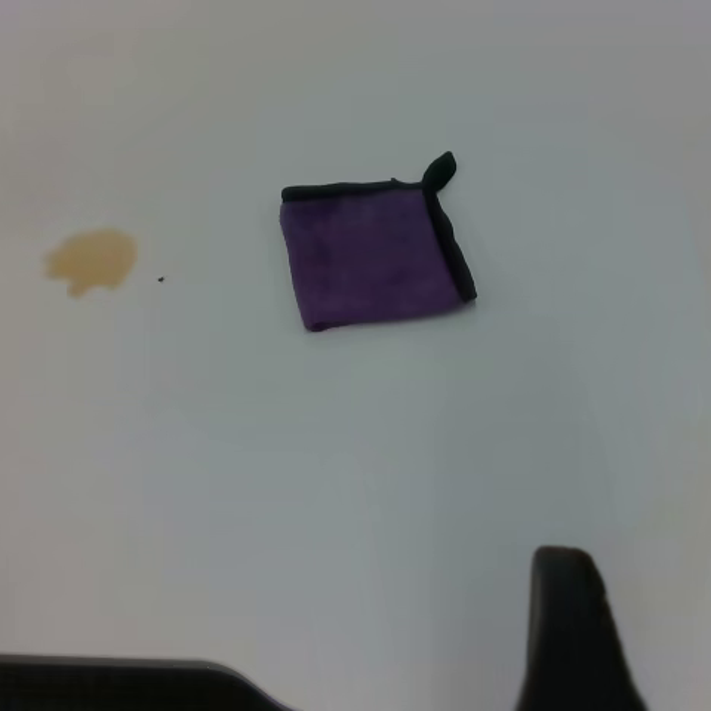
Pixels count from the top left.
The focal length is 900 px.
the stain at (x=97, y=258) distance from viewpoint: 59.5cm
